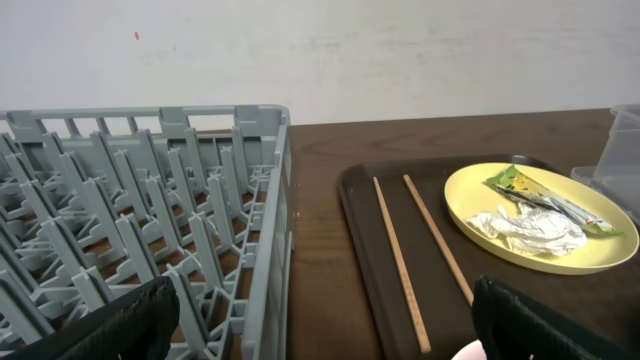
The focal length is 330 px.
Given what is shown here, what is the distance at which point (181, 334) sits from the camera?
245 mm

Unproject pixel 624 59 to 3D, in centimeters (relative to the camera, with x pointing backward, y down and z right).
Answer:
(-61.2, -23.0, 57.5)

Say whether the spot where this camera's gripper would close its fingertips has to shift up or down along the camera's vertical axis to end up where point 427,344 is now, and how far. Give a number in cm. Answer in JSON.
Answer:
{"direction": "down", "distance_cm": 9.1}

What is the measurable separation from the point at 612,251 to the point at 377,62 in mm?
419

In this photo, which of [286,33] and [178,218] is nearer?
[178,218]

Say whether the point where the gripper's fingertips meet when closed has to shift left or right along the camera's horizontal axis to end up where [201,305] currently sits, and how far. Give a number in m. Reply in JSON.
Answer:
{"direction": "left", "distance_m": 0.097}

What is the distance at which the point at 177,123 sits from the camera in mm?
419

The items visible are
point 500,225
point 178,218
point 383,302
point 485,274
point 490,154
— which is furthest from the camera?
point 490,154

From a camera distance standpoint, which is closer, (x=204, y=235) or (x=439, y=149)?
(x=204, y=235)

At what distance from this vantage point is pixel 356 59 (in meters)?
0.562

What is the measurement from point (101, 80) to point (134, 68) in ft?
0.199

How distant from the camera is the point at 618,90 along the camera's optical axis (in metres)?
0.646

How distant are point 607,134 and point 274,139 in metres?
0.578

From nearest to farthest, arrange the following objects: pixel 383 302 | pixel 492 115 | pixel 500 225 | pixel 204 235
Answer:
1. pixel 204 235
2. pixel 383 302
3. pixel 500 225
4. pixel 492 115

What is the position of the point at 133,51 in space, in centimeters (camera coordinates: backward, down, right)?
(-51.8, -20.7, -30.3)

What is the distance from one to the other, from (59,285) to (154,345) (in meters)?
0.278

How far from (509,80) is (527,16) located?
110 millimetres

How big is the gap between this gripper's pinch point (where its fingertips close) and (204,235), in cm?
17.4

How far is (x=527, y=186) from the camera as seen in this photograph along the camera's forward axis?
395 millimetres

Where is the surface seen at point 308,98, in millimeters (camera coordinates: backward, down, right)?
(-590, -149, -24)

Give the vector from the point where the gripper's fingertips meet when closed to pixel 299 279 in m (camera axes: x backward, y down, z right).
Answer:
(-0.210, 0.059, -0.020)

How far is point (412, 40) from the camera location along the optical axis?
0.554m

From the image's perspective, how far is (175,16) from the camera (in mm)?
498

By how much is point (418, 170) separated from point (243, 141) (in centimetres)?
24.0

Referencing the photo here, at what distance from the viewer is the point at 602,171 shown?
41.4 centimetres

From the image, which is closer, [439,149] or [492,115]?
[439,149]

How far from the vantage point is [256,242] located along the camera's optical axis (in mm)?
336
